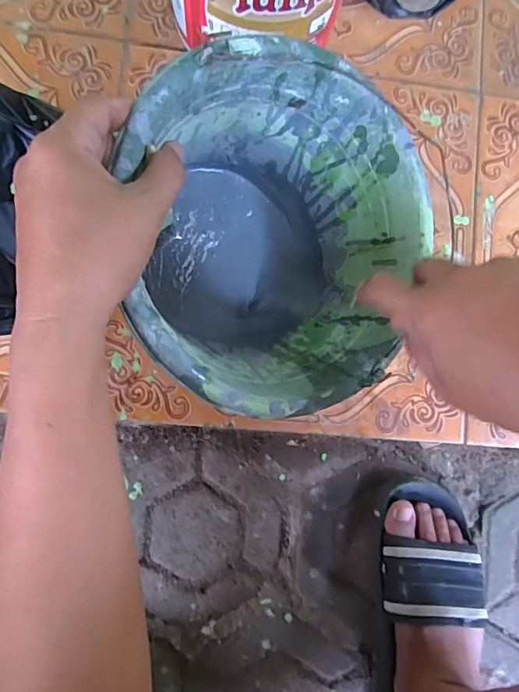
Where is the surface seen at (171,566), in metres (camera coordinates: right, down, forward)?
(-0.094, 0.234, 0.497)

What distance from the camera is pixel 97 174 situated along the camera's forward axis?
235mm

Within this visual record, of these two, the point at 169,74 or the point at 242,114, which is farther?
the point at 242,114

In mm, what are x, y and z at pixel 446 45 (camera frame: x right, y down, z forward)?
(216, -346, 542)

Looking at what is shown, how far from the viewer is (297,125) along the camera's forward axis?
0.376 metres

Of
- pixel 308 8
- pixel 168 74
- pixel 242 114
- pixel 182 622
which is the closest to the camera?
pixel 168 74

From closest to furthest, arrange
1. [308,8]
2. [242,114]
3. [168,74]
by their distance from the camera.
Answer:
[168,74]
[242,114]
[308,8]

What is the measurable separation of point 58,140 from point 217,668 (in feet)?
1.679

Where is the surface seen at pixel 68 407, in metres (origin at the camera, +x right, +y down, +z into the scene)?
(-0.090, 0.029, 0.220)

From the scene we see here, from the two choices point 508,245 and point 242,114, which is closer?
point 242,114

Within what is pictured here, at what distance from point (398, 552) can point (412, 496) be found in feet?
0.197

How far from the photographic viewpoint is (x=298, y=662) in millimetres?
498

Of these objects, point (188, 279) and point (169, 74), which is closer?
point (169, 74)

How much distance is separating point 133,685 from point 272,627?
1.016 feet

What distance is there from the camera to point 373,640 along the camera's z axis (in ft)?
1.655

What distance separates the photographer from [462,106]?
536 mm

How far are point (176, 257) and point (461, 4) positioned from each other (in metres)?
0.455

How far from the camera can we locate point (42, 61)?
19.34 inches

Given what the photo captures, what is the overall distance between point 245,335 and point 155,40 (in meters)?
0.339

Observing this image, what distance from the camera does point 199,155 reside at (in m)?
0.416

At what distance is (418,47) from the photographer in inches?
21.10

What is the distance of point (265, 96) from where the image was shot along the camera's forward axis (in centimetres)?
34.4

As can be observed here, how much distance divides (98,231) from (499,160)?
492mm
